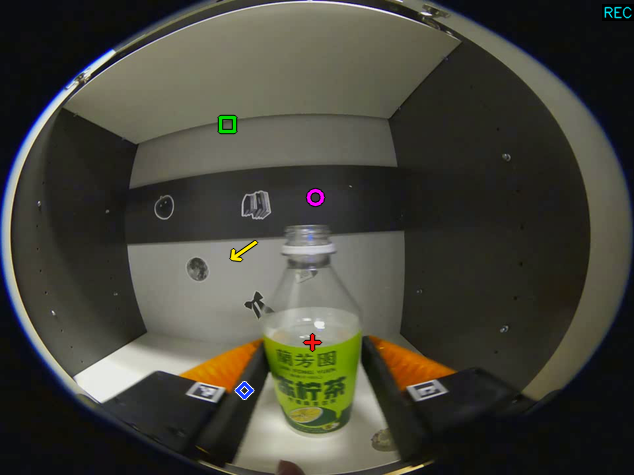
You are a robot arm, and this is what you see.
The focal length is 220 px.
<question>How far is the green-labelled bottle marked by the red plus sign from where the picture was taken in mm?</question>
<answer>98 millimeters</answer>
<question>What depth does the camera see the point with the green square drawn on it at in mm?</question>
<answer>292 millimeters</answer>
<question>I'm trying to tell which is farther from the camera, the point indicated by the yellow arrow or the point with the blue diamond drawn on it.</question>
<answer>the point indicated by the yellow arrow</answer>
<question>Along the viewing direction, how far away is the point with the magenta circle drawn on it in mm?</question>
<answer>304 millimeters</answer>
